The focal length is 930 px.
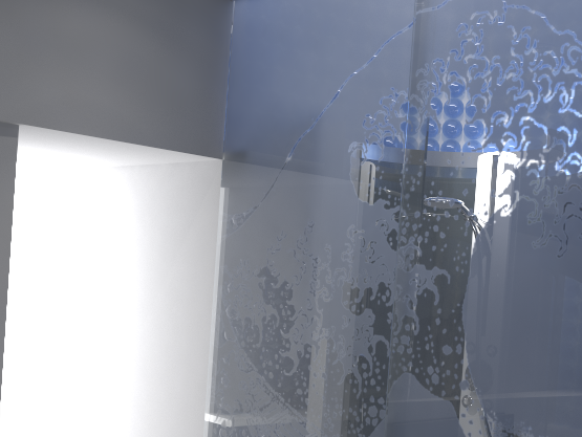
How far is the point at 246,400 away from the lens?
376 cm

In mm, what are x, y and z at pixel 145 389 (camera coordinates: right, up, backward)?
(-685, -803, -4314)

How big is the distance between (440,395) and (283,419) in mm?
789

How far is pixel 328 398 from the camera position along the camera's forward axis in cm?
343

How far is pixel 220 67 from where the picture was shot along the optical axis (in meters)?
4.02

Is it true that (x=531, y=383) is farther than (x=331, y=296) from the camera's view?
No

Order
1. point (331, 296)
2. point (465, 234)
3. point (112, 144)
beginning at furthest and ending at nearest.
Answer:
point (112, 144) → point (331, 296) → point (465, 234)

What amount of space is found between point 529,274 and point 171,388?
6.33ft

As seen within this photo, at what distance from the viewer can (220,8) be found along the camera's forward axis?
402cm

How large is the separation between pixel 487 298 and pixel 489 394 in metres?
0.30

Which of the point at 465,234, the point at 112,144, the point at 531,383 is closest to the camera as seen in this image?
the point at 531,383

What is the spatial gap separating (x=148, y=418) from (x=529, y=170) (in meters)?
2.25

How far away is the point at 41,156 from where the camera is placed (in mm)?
4412

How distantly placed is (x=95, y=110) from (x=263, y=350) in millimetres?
1146

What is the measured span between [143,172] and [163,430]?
1.23 metres

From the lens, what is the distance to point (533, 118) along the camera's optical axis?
114 inches

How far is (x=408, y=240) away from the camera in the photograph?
3197mm

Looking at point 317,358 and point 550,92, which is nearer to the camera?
point 550,92

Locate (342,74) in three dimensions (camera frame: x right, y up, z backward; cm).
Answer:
(19, 53, -353)

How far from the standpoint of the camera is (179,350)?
13.6 feet

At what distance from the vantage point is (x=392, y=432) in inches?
125

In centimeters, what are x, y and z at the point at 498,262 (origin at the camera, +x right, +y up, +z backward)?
(65, -14, -293)
